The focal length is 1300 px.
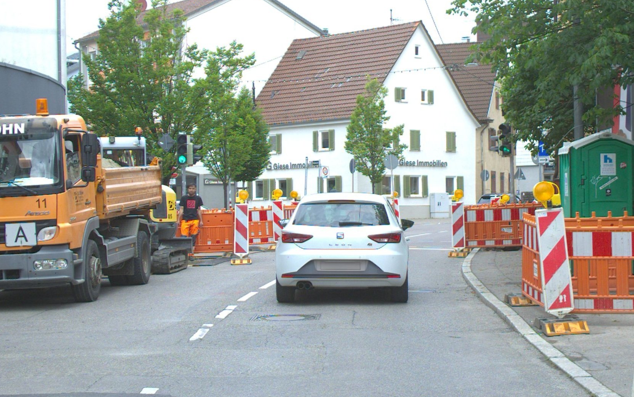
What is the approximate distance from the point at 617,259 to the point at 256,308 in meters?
4.91

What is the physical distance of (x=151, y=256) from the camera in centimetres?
2088

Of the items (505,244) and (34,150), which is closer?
(34,150)

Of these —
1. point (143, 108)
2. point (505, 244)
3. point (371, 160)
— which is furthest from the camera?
point (371, 160)

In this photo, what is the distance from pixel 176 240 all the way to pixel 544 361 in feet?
51.0

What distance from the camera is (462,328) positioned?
14240 millimetres

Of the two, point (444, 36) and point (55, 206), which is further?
point (444, 36)

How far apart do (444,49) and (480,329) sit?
5962 centimetres

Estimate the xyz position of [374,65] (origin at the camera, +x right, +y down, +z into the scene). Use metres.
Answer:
(3.19, -7.34, 72.50)

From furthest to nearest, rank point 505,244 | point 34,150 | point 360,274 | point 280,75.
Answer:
point 280,75 → point 505,244 → point 34,150 → point 360,274

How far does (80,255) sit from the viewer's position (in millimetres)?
16824

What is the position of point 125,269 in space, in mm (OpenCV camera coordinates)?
(-2939, 1078, 20008)

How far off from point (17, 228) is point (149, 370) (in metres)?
6.44

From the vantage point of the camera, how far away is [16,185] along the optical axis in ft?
55.0

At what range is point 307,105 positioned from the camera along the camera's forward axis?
73914 mm

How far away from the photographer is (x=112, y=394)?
31.9 ft

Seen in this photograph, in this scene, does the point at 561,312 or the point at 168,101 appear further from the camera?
the point at 168,101

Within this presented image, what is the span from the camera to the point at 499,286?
19114 millimetres

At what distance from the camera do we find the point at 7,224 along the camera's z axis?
16.8 metres

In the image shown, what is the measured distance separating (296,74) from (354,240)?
6160cm

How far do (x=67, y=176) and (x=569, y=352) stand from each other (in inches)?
333

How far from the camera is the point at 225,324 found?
47.3ft

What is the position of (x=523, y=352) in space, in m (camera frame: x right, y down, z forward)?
(1.97, 1.46, 12.47)
